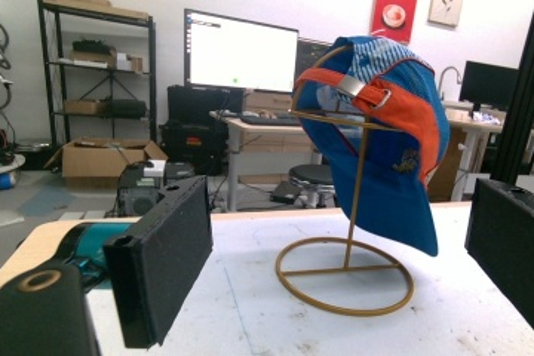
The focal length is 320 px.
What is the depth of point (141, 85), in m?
2.832
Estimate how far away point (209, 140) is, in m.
2.706
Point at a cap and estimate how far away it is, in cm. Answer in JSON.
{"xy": [378, 141], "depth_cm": 38.0}
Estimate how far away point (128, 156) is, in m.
2.208
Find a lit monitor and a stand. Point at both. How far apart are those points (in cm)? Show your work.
Lit monitor: at (241, 52), depth ≈ 168.0 cm
Stand: at (346, 269), depth ≈ 37.0 cm
Difference across the image ≈ 85.0 cm
Depth difference = 168.0 − 37.0 = 131.0 cm
Total distance = √(difference across the image² + depth difference²) = √(85.0² + 131.0²) = 156.2 cm
